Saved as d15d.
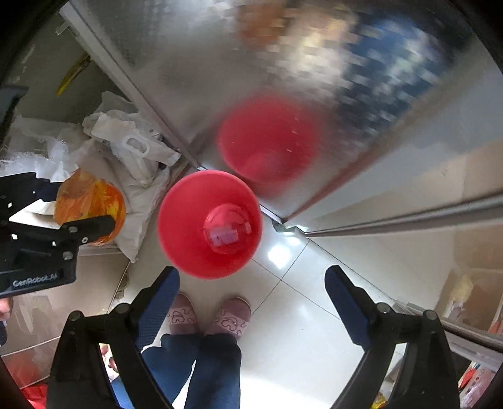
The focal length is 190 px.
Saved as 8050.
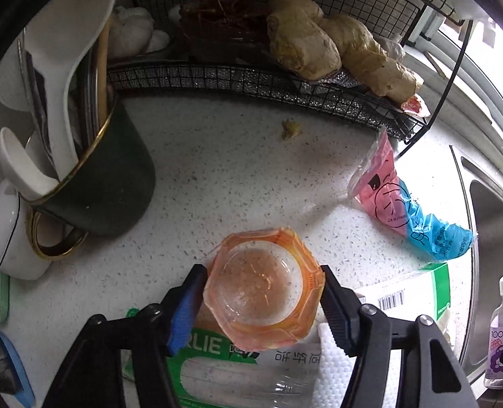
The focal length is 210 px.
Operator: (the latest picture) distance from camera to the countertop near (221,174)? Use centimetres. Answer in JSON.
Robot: {"result_cm": 17.0}
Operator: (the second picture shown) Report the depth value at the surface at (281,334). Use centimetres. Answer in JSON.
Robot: {"result_cm": 8.8}
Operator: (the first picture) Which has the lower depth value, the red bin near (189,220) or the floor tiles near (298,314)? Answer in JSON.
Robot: {"result": "red bin"}
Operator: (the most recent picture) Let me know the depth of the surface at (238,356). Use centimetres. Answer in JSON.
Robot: {"result_cm": 11.2}
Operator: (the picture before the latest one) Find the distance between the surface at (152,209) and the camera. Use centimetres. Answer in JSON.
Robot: {"result_cm": 48.7}
